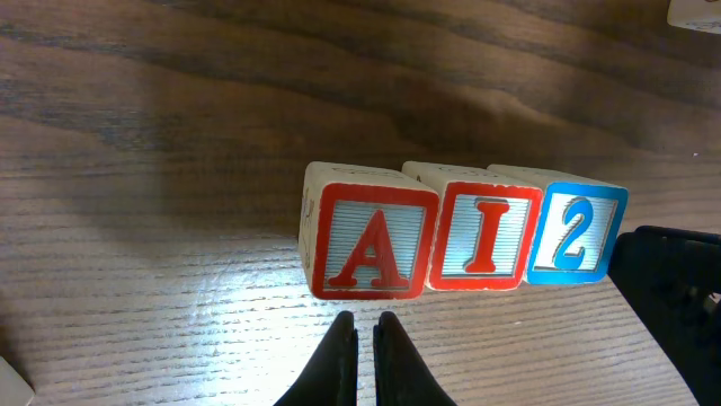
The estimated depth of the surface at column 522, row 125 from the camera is 12 centimetres.
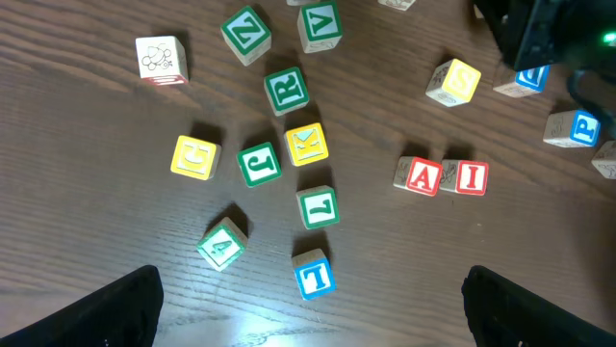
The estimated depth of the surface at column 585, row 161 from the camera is 33 centimetres.
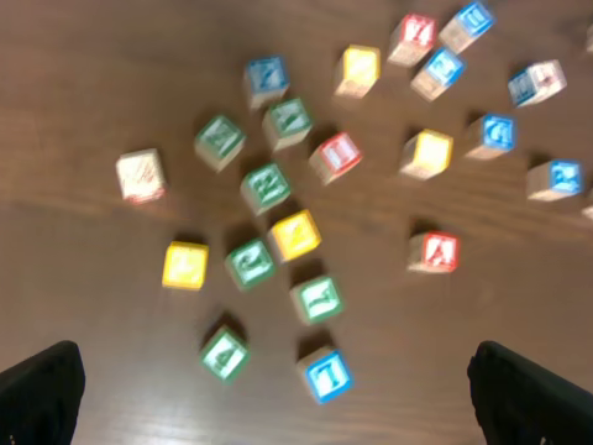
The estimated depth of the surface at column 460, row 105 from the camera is 42 centimetres.
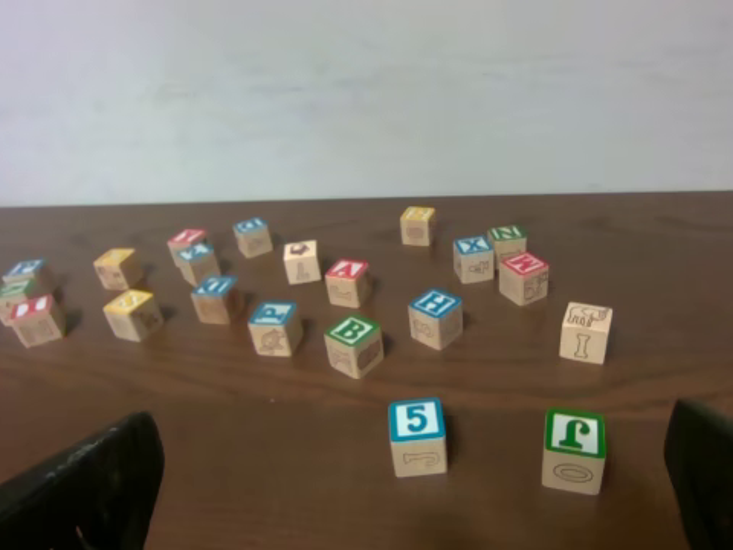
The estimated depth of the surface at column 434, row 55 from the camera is 54 centimetres.
